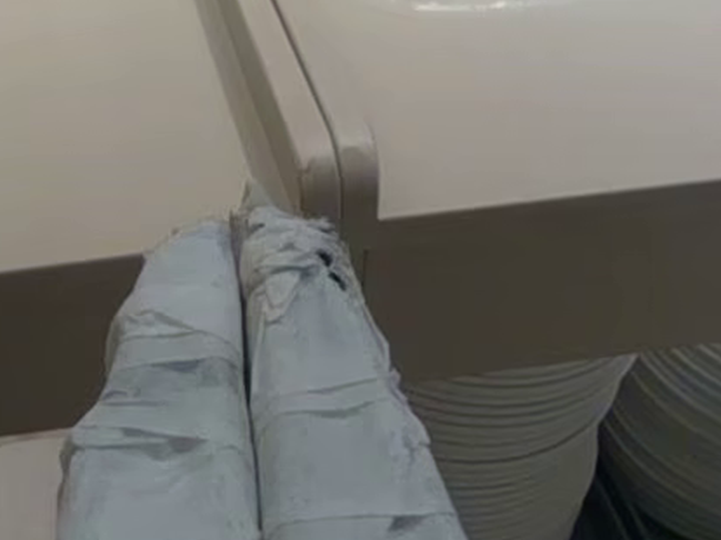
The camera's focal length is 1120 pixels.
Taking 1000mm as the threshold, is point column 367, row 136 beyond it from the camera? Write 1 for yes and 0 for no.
0

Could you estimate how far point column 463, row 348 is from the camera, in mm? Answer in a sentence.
Point column 463, row 348 lies at roughly 465mm from the camera.

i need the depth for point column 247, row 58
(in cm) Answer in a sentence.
Looking through the camera, point column 247, row 58 is about 47cm away.

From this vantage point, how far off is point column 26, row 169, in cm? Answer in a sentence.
The distance from the camera to point column 26, row 169 is 42cm.

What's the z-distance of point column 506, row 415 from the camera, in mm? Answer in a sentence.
The depth of point column 506, row 415 is 685mm.

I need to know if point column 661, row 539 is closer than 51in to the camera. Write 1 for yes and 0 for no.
1

